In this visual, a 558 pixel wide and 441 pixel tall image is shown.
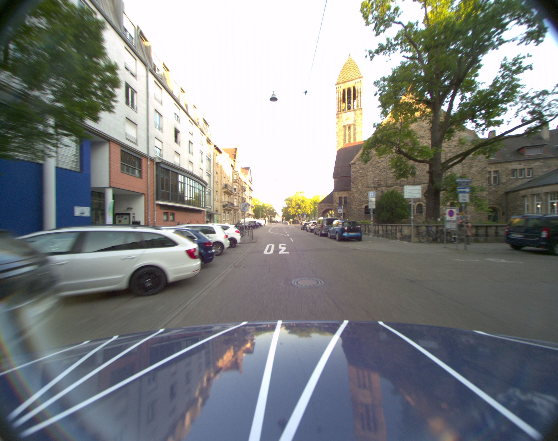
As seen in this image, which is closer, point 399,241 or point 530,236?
point 530,236

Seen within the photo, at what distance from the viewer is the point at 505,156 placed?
86.0 feet

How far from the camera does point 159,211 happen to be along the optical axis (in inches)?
774

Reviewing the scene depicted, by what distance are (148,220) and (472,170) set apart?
3819cm

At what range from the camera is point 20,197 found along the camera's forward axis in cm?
983

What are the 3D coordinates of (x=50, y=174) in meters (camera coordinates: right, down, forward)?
(-12.29, -2.59, 10.49)

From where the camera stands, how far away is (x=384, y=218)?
27.1m

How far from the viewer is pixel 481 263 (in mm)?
7308

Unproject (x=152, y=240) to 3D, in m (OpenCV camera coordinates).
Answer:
(-2.79, 0.38, 4.29)

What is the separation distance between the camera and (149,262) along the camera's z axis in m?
4.09

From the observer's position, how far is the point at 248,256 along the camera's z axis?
9.86m

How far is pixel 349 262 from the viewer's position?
25.0 feet

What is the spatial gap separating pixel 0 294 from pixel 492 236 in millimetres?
18810

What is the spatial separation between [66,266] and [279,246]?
33.6 feet

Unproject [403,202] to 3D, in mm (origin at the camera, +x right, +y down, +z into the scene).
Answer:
(16694, -2696, 26460)

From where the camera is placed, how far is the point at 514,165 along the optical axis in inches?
1000

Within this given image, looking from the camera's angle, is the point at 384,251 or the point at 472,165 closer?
the point at 384,251

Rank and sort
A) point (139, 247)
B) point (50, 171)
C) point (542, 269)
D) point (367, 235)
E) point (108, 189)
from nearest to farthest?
point (139, 247) → point (542, 269) → point (50, 171) → point (108, 189) → point (367, 235)

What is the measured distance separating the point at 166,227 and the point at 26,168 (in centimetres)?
1145

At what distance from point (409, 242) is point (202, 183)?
25794 mm

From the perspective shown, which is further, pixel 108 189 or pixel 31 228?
pixel 108 189

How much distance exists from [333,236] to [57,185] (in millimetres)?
17786

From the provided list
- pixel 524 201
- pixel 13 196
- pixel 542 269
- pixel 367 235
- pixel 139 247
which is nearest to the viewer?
pixel 139 247
